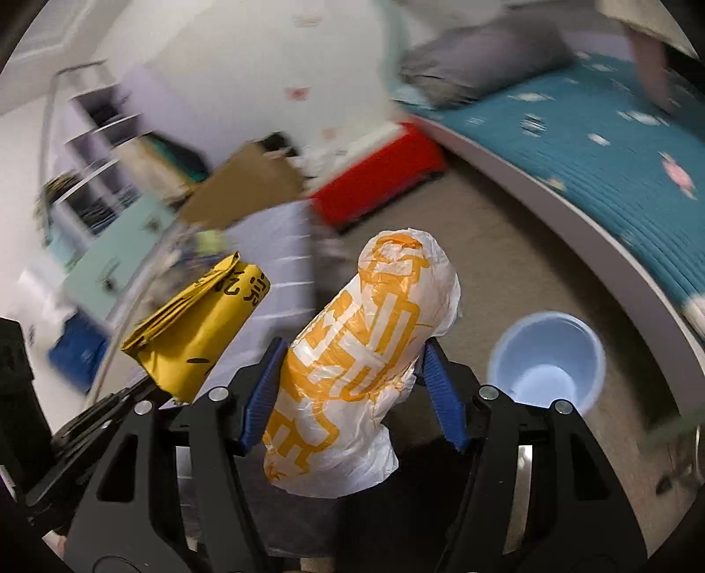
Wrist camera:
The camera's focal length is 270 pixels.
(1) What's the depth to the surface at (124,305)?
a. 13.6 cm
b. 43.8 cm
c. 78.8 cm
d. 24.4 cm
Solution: c. 78.8 cm
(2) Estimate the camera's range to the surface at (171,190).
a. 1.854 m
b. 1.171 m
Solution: b. 1.171 m
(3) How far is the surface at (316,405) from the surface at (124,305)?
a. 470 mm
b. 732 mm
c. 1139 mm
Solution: c. 1139 mm
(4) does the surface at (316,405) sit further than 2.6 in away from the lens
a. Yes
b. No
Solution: a. Yes
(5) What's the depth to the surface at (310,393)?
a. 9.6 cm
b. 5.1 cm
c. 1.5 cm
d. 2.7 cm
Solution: a. 9.6 cm
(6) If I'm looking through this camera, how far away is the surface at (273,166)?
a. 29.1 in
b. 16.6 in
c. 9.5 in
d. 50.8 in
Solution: d. 50.8 in
